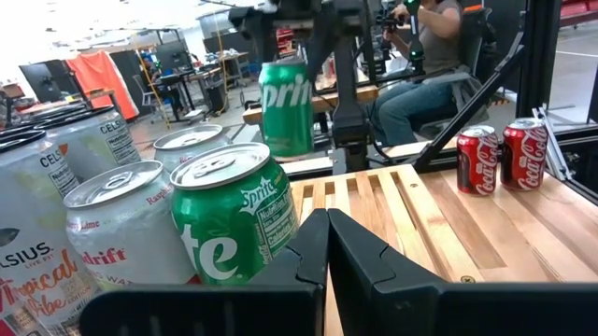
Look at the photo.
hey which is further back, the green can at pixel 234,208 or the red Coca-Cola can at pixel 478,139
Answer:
red Coca-Cola can
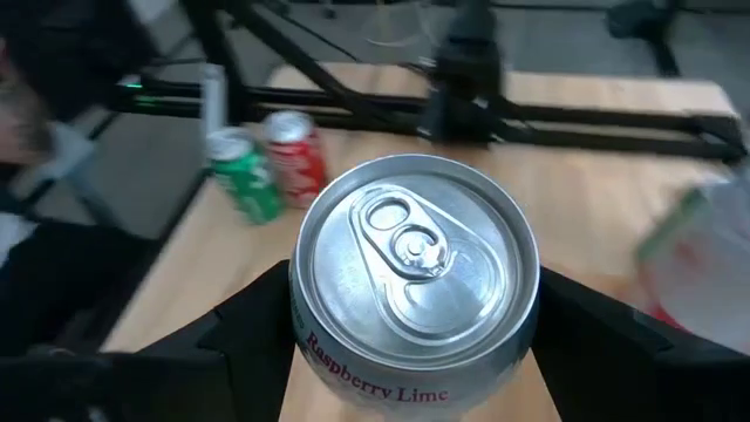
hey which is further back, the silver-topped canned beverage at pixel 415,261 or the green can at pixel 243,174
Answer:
green can
